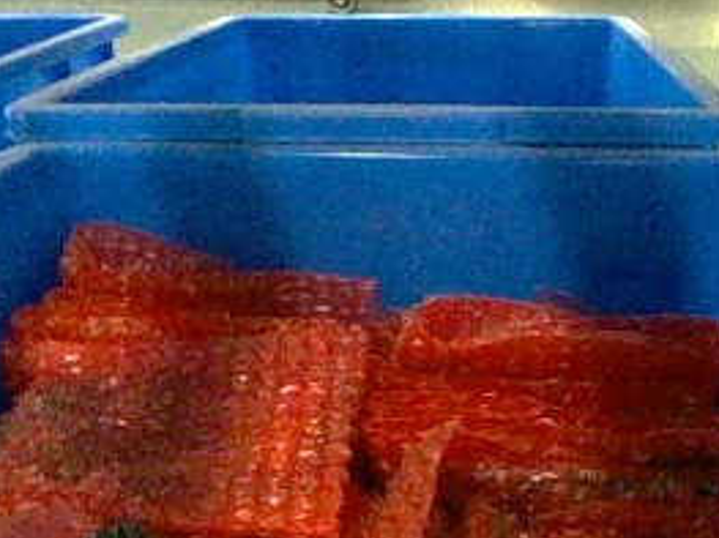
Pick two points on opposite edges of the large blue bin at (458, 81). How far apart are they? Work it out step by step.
Real span ≈ 34.8 cm
Edge pixels: (69, 81), (703, 81)
Span in the image = 703 − 69 = 634 px
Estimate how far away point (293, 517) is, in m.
0.347
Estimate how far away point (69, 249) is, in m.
0.469
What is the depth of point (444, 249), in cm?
51.1
